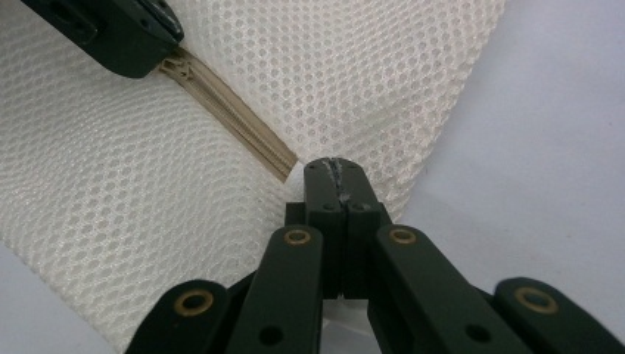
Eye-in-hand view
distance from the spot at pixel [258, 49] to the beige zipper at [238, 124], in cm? 3.3 centimeters.
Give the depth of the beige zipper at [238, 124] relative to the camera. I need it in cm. 10.8 centimeters.
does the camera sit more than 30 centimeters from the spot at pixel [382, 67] No.
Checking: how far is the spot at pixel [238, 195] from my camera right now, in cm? 9.9 centimeters.
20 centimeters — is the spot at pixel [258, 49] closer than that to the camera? Yes.
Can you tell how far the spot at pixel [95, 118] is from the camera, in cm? 12.1 centimeters.
